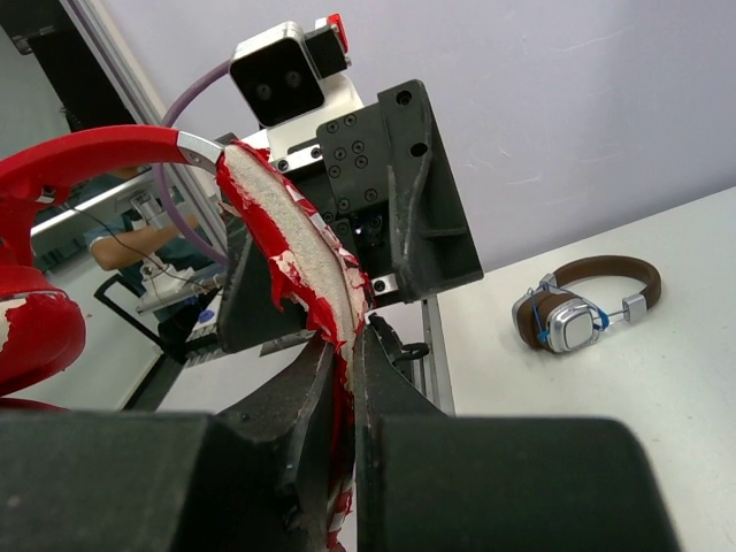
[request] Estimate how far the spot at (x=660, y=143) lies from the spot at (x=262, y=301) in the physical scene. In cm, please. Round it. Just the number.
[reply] 84
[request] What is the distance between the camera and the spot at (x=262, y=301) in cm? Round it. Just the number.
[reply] 19
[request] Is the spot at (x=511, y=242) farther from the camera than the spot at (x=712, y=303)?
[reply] Yes.
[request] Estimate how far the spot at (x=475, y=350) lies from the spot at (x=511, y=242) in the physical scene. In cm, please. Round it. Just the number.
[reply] 28
